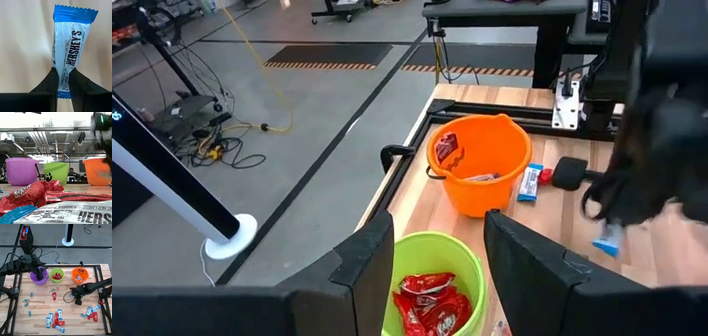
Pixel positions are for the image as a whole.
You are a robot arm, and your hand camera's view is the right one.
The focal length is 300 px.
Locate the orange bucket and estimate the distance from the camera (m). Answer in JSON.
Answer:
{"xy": [479, 168], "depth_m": 0.606}

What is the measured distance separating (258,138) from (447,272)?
239.3cm

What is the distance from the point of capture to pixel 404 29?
3.451 m

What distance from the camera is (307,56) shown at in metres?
3.401

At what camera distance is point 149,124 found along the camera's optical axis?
8.591ft

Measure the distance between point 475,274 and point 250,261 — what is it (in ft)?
5.180

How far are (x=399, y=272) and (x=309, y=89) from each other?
273.0 cm

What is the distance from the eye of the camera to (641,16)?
1.526 feet

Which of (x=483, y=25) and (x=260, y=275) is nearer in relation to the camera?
(x=483, y=25)

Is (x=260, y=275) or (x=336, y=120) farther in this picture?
(x=336, y=120)

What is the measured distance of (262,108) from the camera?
9.000ft

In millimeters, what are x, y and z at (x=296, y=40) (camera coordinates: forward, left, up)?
(3836, 1483, 1667)

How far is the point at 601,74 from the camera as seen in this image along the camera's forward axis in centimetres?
53.5

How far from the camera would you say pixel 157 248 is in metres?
1.783

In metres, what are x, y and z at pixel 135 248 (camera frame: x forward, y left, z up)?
(1.822, 1.690, -0.467)

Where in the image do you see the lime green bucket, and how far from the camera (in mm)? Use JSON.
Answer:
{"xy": [433, 250], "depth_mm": 436}

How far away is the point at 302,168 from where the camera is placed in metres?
2.046

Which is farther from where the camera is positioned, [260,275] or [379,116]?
[379,116]

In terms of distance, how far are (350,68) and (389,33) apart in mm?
803
